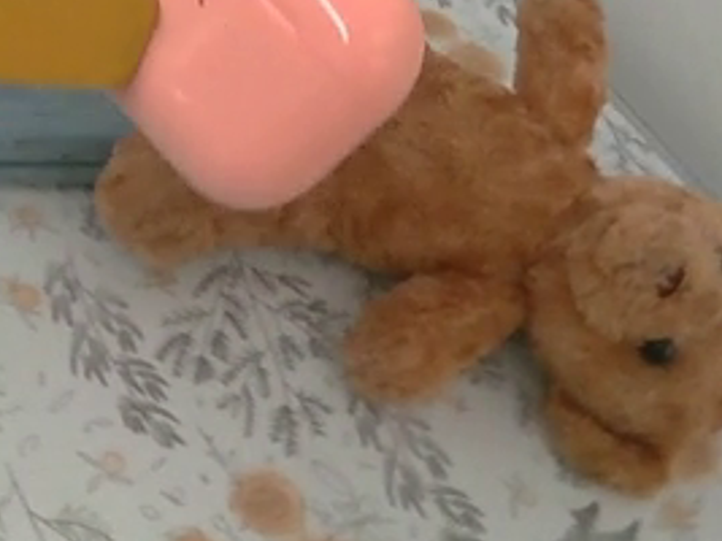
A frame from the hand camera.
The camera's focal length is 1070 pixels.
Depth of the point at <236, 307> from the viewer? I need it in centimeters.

48.9 cm

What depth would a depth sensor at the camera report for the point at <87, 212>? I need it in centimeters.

49.9 cm

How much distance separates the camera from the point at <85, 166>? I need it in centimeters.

49.3 cm

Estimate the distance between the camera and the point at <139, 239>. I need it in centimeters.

45.1 cm

